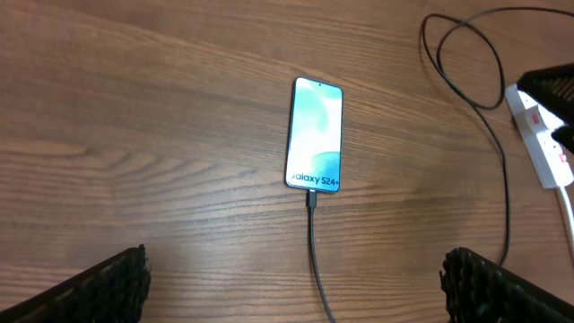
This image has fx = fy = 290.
The side-to-side move that centers the gripper on the phone is 4 cm right.
The gripper's remaining advance to be level with the phone is 28 cm.
